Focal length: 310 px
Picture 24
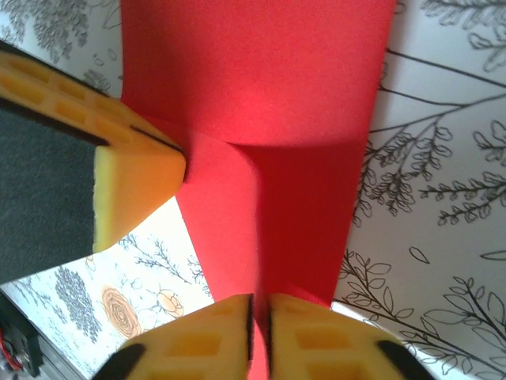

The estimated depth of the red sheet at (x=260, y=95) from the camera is 9.0cm.
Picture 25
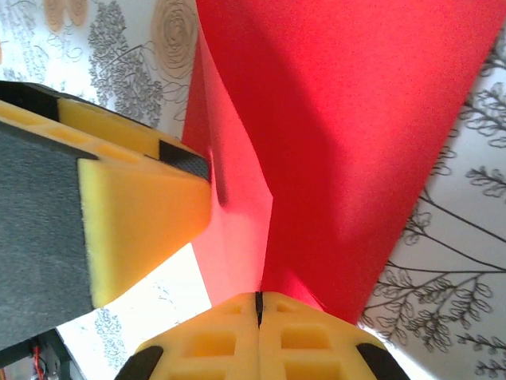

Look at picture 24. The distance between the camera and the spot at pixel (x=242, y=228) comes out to 10.7cm.
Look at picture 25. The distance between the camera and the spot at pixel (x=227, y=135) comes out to 11.7cm.
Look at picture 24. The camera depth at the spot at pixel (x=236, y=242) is 11.1cm.
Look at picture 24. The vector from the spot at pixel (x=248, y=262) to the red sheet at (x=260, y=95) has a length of 5.7cm.
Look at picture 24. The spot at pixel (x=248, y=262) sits 11.0cm from the camera.
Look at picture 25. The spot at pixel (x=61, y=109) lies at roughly 11.6cm from the camera.
